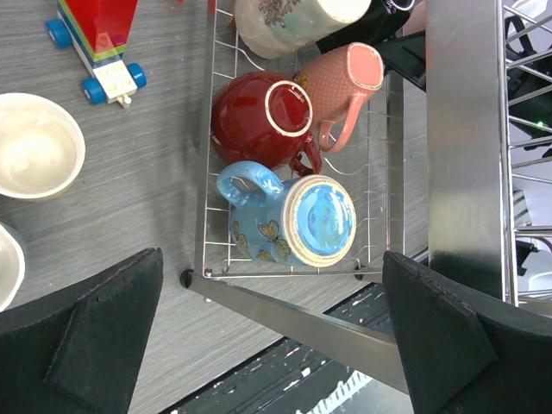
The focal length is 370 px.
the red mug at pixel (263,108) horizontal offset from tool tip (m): left by 0.01
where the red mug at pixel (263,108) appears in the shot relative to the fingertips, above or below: above
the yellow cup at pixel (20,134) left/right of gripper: left
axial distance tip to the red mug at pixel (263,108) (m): 0.22
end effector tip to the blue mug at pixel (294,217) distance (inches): 7
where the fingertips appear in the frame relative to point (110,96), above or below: below
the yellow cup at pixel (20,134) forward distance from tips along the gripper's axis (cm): 19
